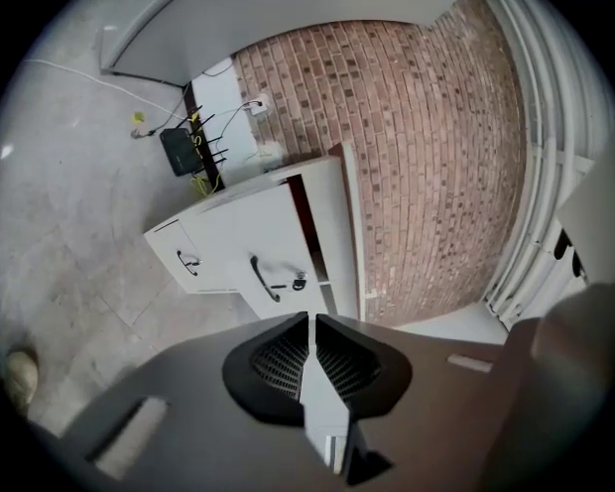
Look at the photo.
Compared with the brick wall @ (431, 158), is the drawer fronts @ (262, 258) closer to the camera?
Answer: yes
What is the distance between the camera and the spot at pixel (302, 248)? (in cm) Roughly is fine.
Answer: Looks like 23 centimetres.
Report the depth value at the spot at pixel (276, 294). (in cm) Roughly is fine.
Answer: Maybe 29 centimetres.
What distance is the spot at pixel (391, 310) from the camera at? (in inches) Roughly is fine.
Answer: It's about 56 inches away.
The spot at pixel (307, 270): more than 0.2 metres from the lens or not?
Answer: yes
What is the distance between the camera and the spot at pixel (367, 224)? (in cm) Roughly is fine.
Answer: Estimated at 94 centimetres.
